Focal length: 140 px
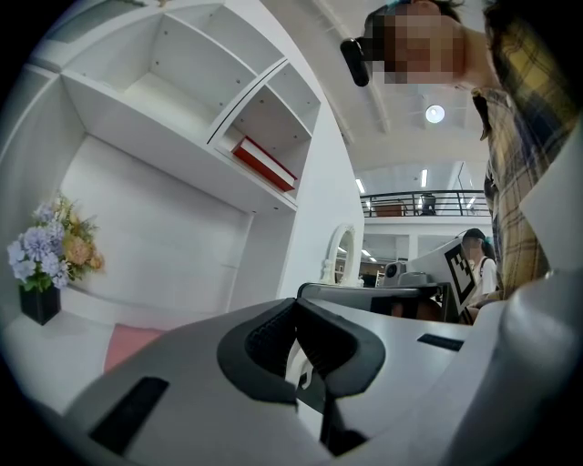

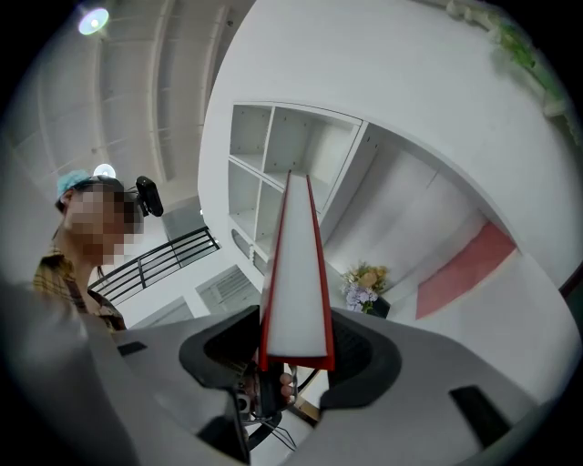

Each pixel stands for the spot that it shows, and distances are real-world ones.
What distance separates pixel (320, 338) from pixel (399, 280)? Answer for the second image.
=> 0.42 metres
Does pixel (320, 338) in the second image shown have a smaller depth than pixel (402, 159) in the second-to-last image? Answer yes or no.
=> yes
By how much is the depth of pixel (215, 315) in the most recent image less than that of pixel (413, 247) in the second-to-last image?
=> 2.43 metres
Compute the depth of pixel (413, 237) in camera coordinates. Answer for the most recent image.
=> 0.28 metres
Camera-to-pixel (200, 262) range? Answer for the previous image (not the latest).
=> 0.42 metres
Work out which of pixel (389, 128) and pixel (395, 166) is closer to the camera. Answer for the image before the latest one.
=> pixel (389, 128)
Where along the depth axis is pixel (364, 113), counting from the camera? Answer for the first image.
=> 2.62 metres
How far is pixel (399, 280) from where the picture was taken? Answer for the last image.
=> 0.35 metres
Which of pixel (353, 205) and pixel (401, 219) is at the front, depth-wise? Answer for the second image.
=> pixel (401, 219)
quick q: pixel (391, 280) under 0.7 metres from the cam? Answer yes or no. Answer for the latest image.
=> yes
